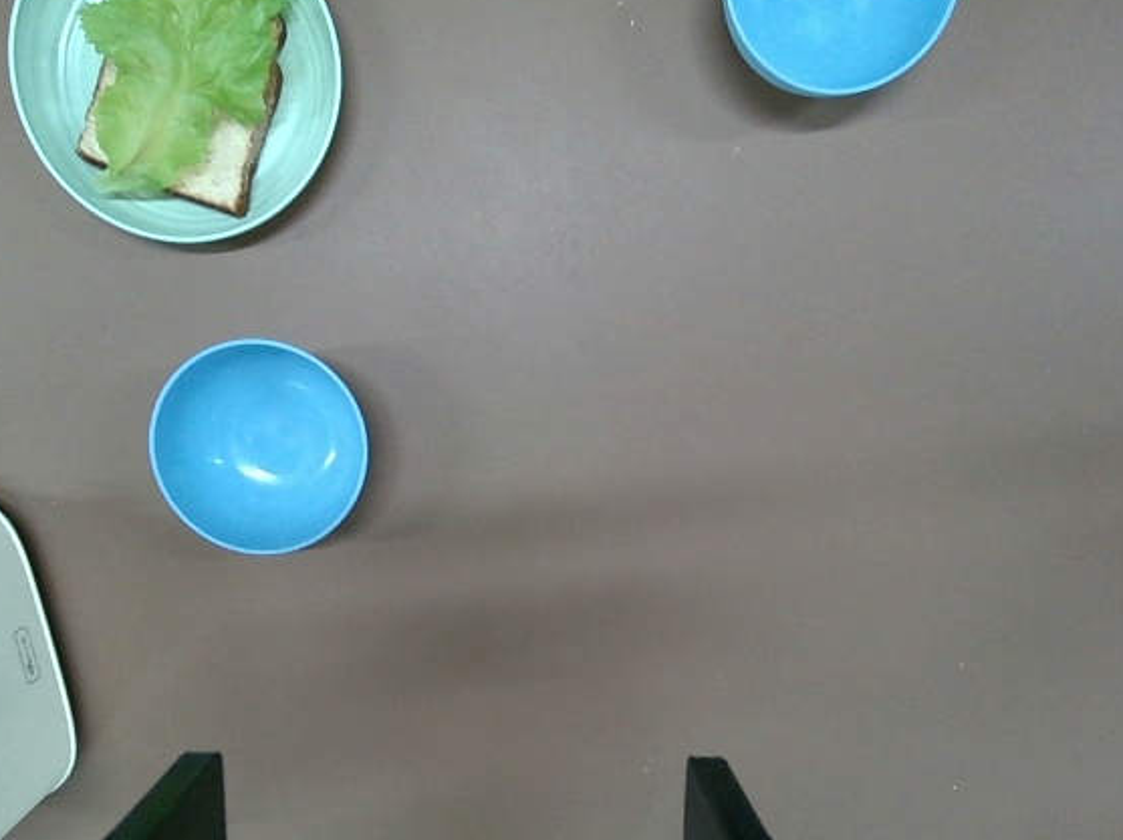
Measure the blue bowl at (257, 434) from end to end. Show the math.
Physical size ≈ 13.3 cm
Edges: (150, 446), (367, 446)
Size in pixels = 367 − 150 = 217 px
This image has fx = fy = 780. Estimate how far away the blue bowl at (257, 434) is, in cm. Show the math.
Depth = focal length × physical size / size in pixels = 780 × 13.3 / 217 = 47.8 cm
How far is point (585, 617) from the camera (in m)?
0.56
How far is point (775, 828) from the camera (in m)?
0.59
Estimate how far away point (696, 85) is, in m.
0.49
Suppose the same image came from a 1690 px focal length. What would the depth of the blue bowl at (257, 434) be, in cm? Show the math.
Depth = focal length × physical size / size in pixels = 1690 × 13.3 / 217 = 103.6 cm
